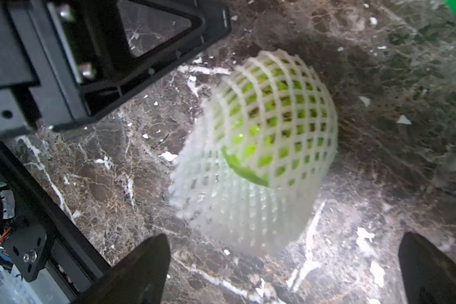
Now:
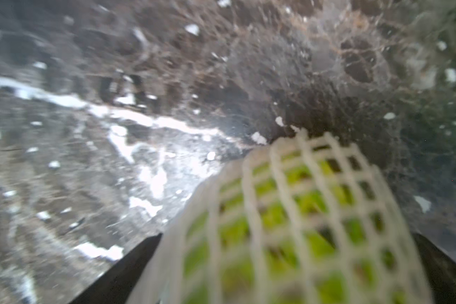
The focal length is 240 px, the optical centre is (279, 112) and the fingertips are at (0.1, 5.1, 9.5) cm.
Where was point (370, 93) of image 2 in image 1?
[328, 37]
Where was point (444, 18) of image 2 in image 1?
out of view
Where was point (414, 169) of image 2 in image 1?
[358, 79]
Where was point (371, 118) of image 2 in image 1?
[330, 51]
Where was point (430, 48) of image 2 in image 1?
[360, 8]
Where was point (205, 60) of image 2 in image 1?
[240, 33]
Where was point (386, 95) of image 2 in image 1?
[337, 37]
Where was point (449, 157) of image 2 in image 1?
[378, 69]
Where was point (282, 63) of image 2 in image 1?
[280, 28]
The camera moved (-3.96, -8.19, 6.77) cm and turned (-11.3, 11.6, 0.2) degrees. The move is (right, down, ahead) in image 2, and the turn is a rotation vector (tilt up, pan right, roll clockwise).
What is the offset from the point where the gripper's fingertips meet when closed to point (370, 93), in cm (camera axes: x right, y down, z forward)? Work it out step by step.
In image 1: (328, 37)
Lens distortion: small
With the camera's turn undone = (328, 37) rotated by (11.3, -11.6, -0.2) degrees = (280, -17)
Parallax in y = -17 - 93 = -110 px
Pixels from centre = -17 - 112 = -129 px
Depth = (focal length * move down - pixels from centre * move ahead) / parallax = (240 * (-8.19) - (-129) * 6.77) / (-110) = (-1965.6 - (-873.33)) / (-110) = -1092.27 / (-110) = 9.9 cm
Right of the camera = (x - centre x) * depth / focal length = (370 - 279) * 9.9 / 240 = 3.8 cm
Down from the camera = (y - centre y) * depth / focal length = (93 - 112) * 9.9 / 240 = -0.8 cm
From the fingertips = (right, down, depth) - fingertips = (3.8, -0.8, 9.9) - (0.1, 5.1, 9.5) = (3.7, -5.9, 0.4) cm
Would closing now pinch that exact spot? no
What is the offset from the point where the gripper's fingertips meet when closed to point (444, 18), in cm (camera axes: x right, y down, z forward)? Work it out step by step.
In image 1: out of view, so can't triangulate
Depth: about 9.9 cm
Right of the camera: about 6.8 cm
Down from the camera: about -3.6 cm
From the fingertips = (right, down, depth) - fingertips = (6.8, -3.6, 9.9) - (0.1, 5.1, 9.5) = (6.7, -8.7, 0.4) cm
Would closing now pinch that exact spot? no
